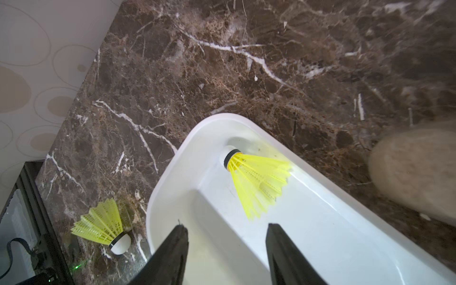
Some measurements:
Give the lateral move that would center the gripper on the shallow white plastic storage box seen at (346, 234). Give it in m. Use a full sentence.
The lateral move that lines the hand up with the shallow white plastic storage box seen at (346, 234) is 0.117 m to the right.
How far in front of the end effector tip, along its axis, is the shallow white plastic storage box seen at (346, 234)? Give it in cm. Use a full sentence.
In the pointing direction, the distance still to close between the jaws and the shallow white plastic storage box seen at (346, 234) is 4.1 cm.
